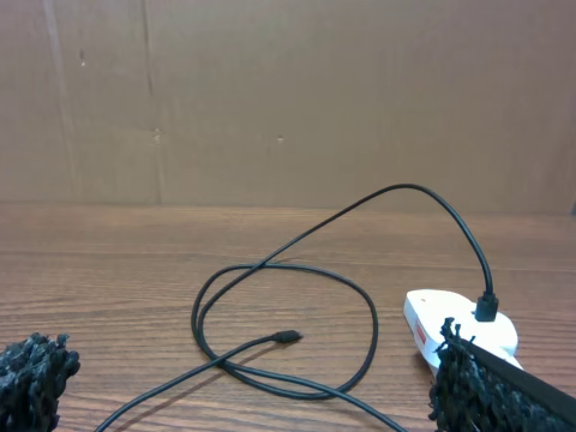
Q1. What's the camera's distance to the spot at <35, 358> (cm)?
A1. It's roughly 7.8 cm from the lens.

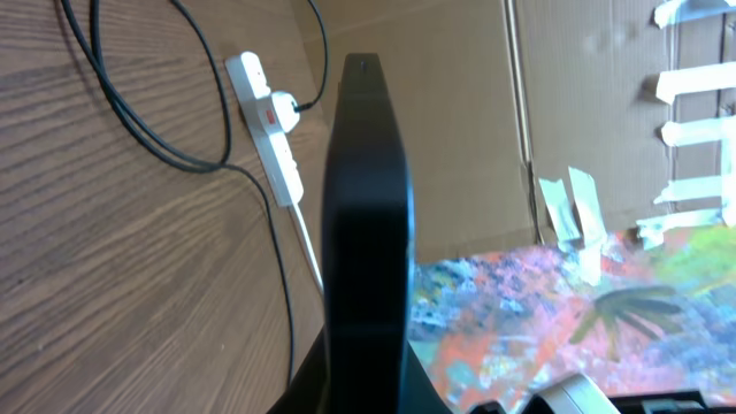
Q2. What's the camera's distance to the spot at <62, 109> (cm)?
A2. It's roughly 23.8 cm from the lens.

